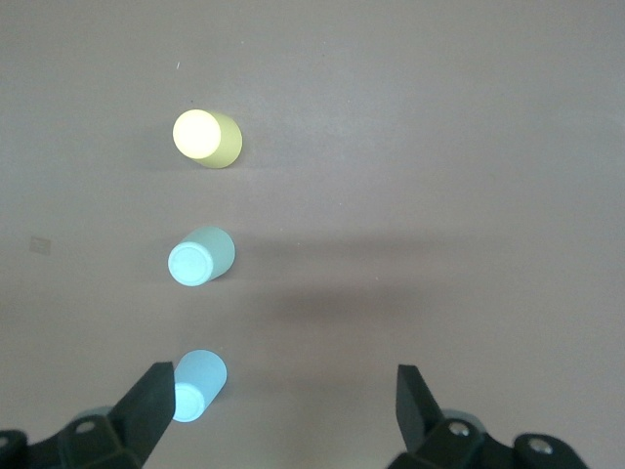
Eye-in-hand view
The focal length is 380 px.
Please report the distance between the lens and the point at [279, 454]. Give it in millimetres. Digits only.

596

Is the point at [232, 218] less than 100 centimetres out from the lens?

Yes

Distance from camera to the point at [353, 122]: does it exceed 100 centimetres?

No

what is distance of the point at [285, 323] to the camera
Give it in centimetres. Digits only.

56.3

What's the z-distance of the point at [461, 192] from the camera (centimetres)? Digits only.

53.0

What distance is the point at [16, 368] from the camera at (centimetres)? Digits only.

57.8

